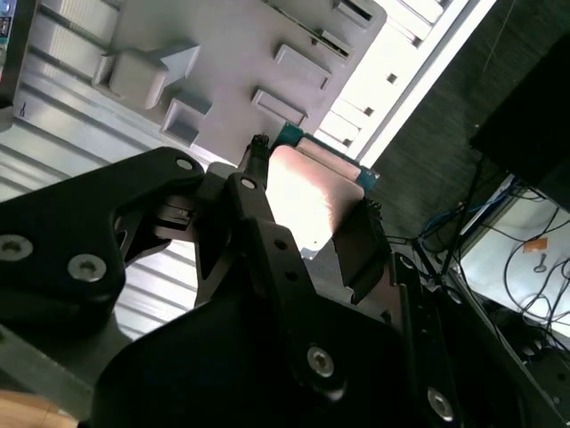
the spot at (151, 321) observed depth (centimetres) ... 51.8
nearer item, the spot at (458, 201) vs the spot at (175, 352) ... spot at (175, 352)
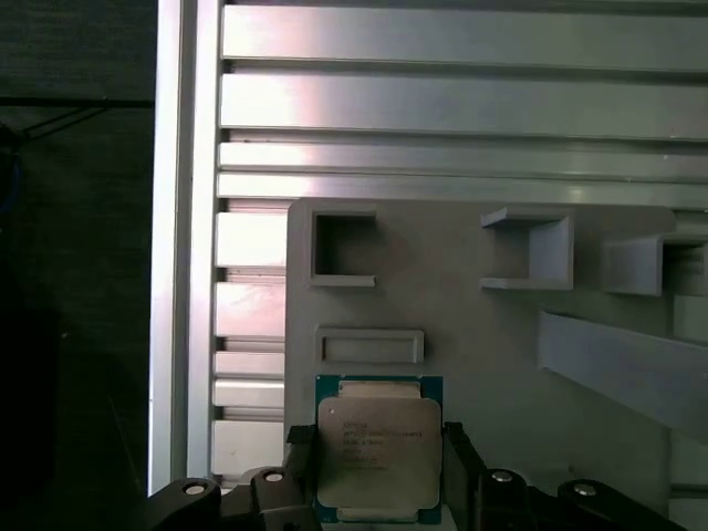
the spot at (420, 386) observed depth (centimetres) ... 16.5
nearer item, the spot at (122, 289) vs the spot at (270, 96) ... spot at (270, 96)
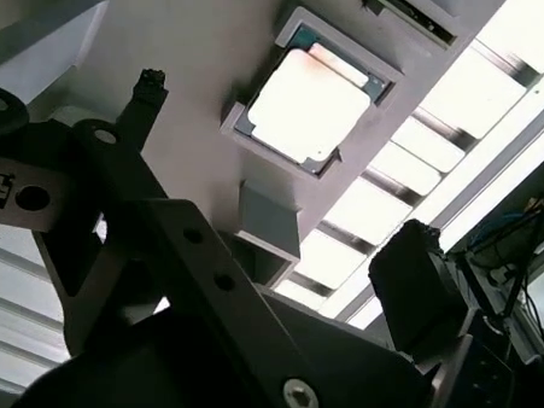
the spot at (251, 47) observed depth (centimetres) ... 20.8
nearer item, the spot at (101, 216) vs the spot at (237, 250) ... spot at (101, 216)
